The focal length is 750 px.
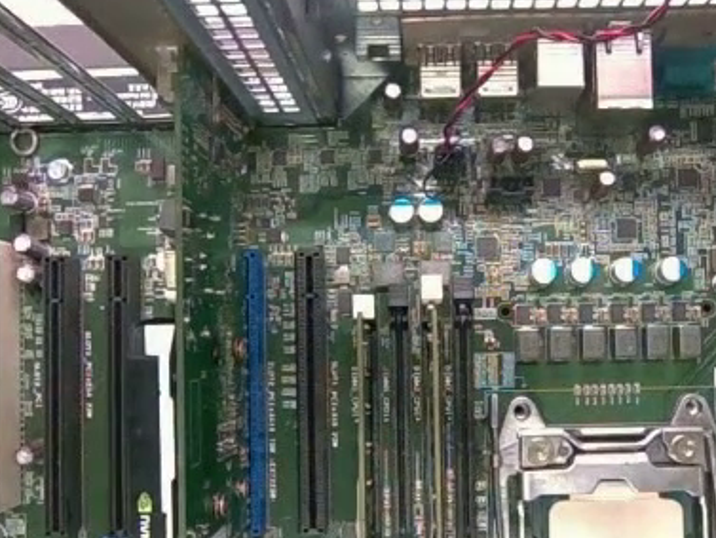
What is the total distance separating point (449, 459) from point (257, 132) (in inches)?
4.94

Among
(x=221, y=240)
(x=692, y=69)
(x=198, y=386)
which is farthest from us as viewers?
(x=692, y=69)

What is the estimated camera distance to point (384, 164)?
0.829 ft

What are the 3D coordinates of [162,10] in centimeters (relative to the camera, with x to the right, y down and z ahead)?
(-4.2, -5.6, 17.1)

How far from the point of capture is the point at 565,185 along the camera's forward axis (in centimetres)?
24.6

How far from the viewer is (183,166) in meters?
0.185

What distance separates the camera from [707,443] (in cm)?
22.9

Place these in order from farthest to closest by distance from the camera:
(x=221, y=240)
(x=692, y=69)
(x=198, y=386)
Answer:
1. (x=692, y=69)
2. (x=221, y=240)
3. (x=198, y=386)

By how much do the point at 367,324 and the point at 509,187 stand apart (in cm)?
6.3

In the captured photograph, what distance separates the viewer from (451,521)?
0.777 feet

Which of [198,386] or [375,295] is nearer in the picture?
[198,386]

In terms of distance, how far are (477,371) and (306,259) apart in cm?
6.6

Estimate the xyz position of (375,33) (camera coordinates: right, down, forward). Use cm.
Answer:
(0.5, -6.9, 22.5)

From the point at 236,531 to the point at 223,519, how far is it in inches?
0.60

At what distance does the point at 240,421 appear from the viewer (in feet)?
0.738

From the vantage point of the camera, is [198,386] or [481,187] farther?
[481,187]

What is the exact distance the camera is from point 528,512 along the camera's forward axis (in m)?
0.233

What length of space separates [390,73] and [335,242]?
0.187ft

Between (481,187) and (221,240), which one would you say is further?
(481,187)

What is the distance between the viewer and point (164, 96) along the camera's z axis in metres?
0.190

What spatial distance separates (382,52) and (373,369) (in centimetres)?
9.9

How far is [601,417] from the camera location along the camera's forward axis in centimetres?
23.6

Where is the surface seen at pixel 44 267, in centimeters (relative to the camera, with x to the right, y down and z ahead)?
(-10.0, 0.0, 25.1)
